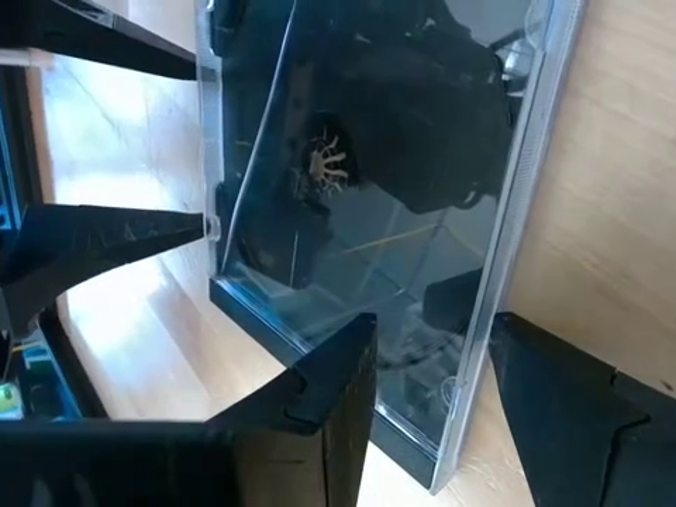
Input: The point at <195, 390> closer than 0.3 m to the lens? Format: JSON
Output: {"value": true}
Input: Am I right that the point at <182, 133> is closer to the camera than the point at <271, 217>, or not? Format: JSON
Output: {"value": false}
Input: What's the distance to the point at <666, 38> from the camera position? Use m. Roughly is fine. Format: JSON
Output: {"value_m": 0.07}
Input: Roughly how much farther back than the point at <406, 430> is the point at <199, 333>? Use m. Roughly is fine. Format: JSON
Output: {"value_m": 0.10}
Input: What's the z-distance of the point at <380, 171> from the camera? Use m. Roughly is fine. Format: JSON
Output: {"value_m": 0.12}
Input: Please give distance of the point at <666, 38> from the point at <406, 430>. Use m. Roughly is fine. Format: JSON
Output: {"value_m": 0.11}
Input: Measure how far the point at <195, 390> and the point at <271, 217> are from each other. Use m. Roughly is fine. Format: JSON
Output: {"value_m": 0.14}
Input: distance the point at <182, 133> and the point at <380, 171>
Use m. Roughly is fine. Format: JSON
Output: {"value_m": 0.12}
